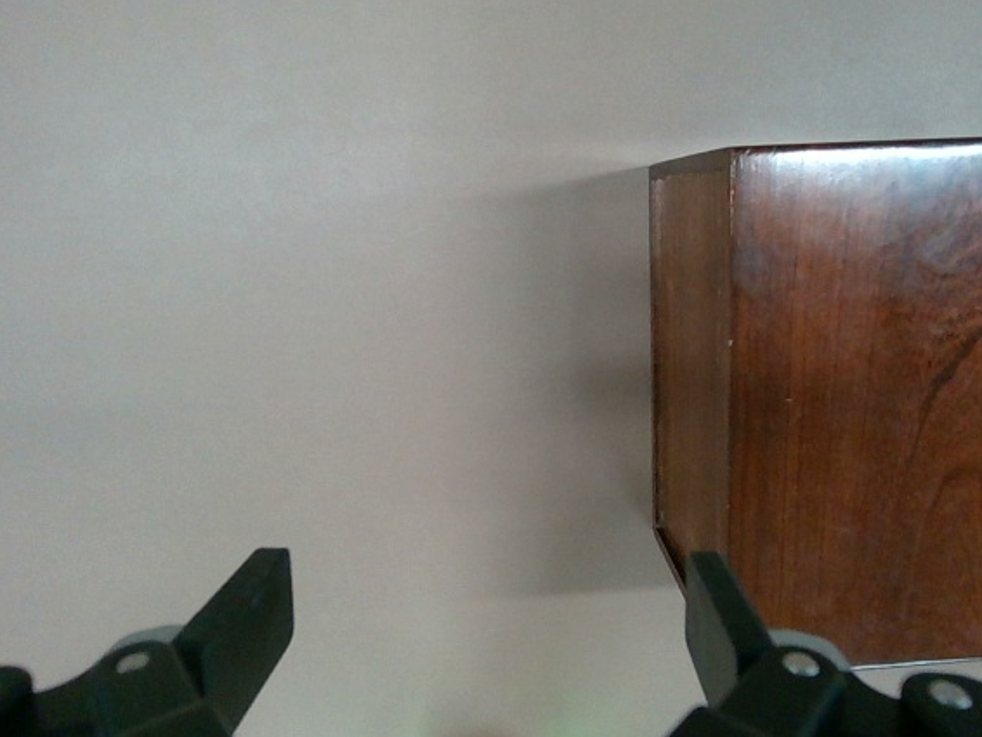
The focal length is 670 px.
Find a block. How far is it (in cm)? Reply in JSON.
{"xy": [866, 304], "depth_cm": 39.9}
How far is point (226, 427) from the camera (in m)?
0.611
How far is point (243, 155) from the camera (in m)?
0.567
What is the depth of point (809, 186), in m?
0.385
